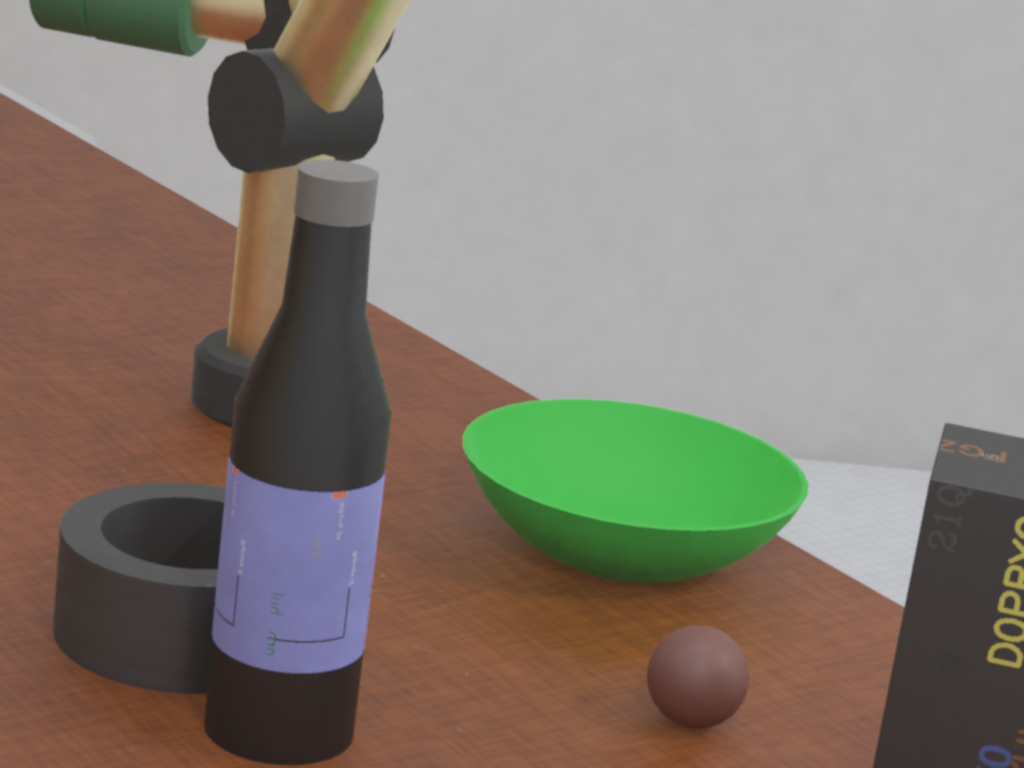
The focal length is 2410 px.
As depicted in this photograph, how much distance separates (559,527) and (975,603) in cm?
30.0

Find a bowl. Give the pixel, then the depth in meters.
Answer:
(632, 486), 1.234 meters

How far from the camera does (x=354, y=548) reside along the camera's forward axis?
0.916 m

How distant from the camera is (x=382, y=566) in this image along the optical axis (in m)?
1.129

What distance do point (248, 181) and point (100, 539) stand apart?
30.7 cm

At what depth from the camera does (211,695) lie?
946 mm

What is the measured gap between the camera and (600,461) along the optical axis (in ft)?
4.063

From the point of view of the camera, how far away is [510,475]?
120.4 cm

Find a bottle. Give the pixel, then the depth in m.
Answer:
(303, 494), 0.899 m

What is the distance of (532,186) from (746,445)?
8.273 ft

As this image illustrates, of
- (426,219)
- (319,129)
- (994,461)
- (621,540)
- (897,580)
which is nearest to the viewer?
(994,461)

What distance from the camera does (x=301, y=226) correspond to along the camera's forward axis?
887mm

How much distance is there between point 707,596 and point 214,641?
29.1cm

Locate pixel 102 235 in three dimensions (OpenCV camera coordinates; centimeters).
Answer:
(-26.8, -9.7, 157.6)

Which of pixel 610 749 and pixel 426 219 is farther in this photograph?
pixel 426 219

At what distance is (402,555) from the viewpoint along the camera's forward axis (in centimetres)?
114.4

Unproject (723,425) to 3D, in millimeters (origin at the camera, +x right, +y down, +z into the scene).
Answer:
(108, 21, 1235)

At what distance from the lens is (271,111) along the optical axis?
1.215 metres

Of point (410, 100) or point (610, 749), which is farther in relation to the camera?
point (410, 100)
